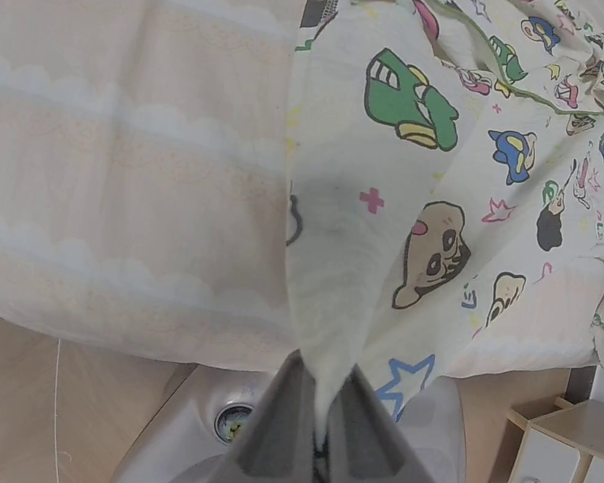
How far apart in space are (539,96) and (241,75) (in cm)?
22.1

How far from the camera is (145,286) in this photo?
14.6 centimetres

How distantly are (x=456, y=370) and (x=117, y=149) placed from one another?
0.257 m

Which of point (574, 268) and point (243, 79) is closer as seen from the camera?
point (243, 79)

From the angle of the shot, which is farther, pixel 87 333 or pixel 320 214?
pixel 87 333

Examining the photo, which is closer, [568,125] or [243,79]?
[243,79]

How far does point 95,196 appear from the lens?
136mm

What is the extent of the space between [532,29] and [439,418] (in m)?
0.484

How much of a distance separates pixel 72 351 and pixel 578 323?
76.4 cm

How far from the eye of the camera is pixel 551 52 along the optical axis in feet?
0.663

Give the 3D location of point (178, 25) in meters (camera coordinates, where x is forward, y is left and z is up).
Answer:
(0.140, 0.069, 0.113)

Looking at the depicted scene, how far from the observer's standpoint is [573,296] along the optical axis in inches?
8.58

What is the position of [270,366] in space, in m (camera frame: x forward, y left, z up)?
(0.171, 0.017, -0.069)

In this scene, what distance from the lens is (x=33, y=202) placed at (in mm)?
128

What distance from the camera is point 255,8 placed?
0.150 meters

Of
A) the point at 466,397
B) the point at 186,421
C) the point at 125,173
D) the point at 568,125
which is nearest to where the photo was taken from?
the point at 125,173

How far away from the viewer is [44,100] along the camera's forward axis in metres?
0.125

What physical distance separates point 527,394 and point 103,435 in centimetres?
105.2

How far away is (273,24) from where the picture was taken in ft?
0.500

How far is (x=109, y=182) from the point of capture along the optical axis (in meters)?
0.137

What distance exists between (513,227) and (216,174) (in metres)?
0.154

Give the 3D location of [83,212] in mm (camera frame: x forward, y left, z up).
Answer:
(135, 105, 11)

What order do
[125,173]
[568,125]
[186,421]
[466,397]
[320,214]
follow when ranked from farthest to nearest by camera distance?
[466,397]
[186,421]
[568,125]
[125,173]
[320,214]
